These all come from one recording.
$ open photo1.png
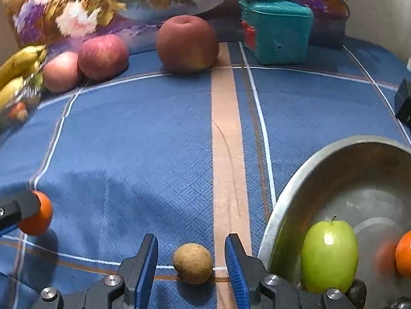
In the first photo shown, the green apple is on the right.
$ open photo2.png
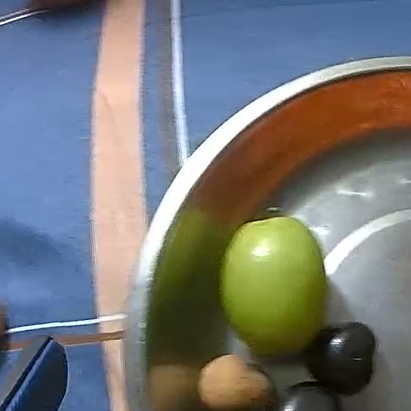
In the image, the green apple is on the right.
